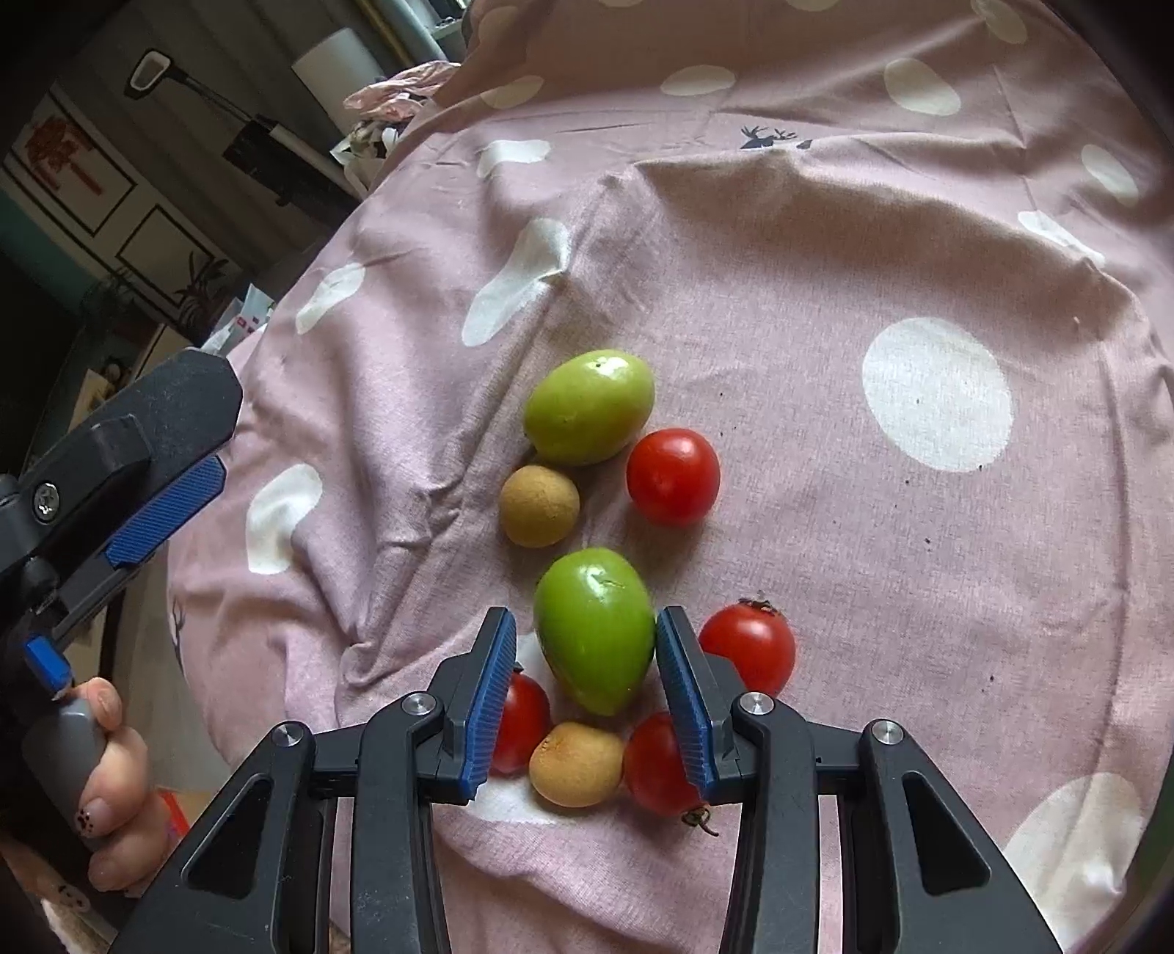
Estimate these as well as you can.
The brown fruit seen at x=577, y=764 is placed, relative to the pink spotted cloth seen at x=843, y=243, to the left in this shot.
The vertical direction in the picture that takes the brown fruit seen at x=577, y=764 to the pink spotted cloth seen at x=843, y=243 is up.
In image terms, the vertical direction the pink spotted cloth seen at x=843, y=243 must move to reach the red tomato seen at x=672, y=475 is down.
